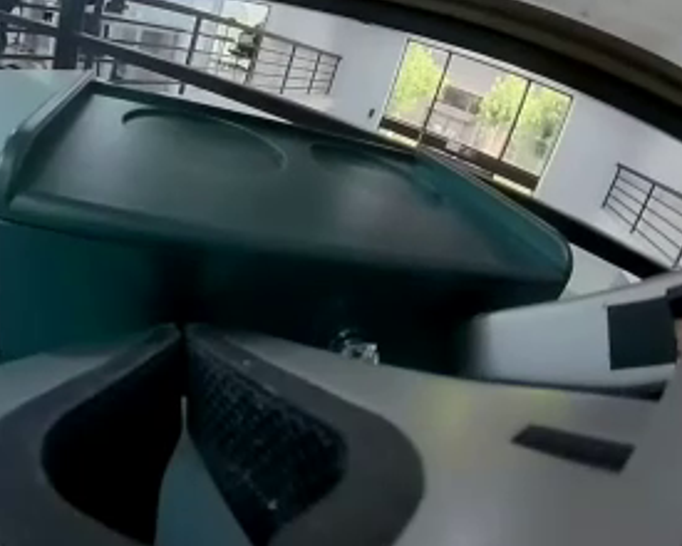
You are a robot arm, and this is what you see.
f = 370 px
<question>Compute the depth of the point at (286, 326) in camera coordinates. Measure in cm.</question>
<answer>About 13.3 centimeters</answer>
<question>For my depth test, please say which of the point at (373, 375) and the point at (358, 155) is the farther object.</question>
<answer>The point at (358, 155)</answer>
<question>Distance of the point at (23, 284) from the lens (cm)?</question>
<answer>About 9.0 centimeters</answer>
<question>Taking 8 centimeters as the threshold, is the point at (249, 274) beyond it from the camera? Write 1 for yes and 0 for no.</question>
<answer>1</answer>
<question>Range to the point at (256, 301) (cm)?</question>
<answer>About 12.4 centimeters</answer>
